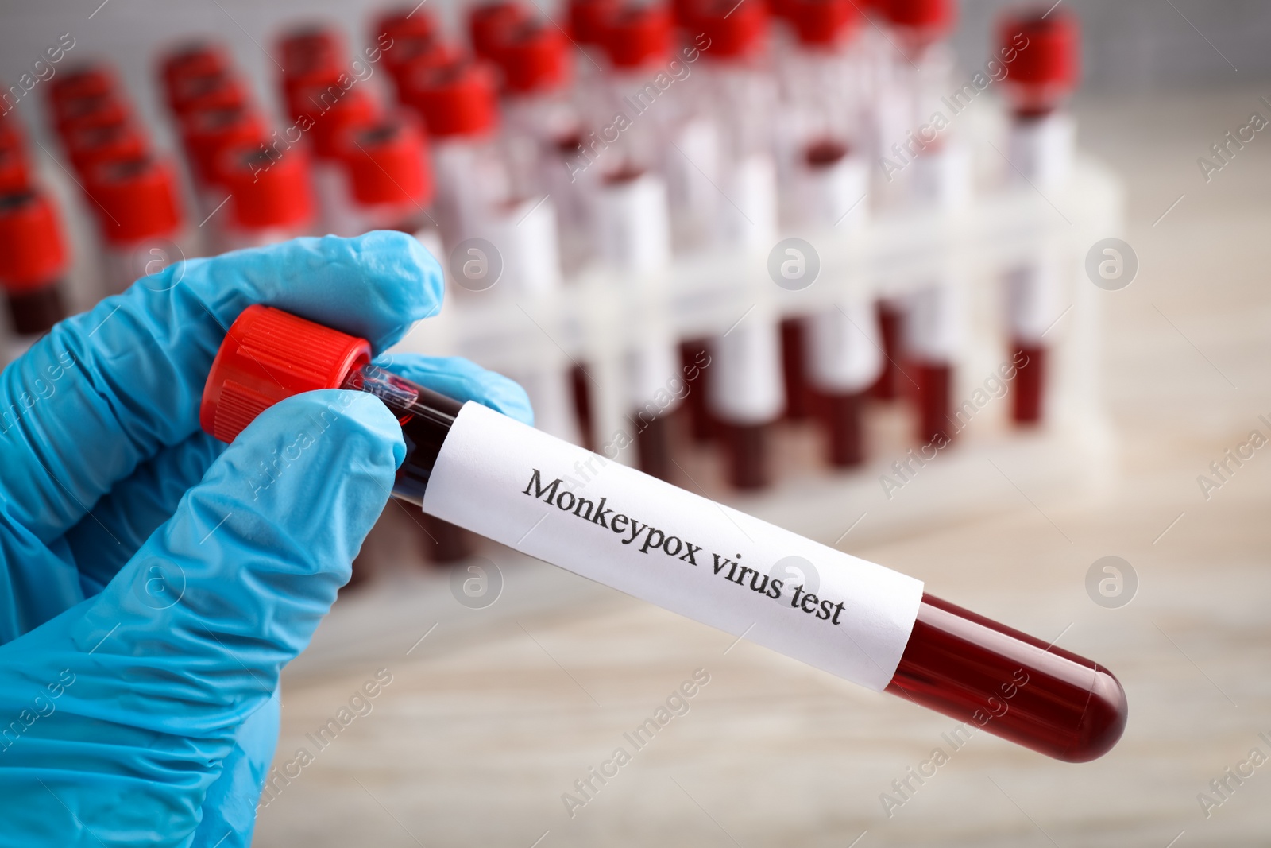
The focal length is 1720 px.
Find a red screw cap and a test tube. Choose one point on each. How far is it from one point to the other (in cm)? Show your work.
Red screw cap: at (273, 366), depth ≈ 17.9 cm
Test tube: at (664, 553), depth ≈ 17.6 cm
Gap in the image plane ≈ 4.5 cm
Depth gap = 17.9 - 17.6 = 0.3 cm
Total distance = √(gap in the image plane² + depth gap²) = √(4.5² + 0.3²) = 4.5 cm
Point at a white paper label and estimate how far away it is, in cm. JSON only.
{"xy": [671, 547], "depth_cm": 17.6}
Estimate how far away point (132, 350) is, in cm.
19.8
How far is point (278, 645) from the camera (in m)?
0.183
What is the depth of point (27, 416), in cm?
19.7
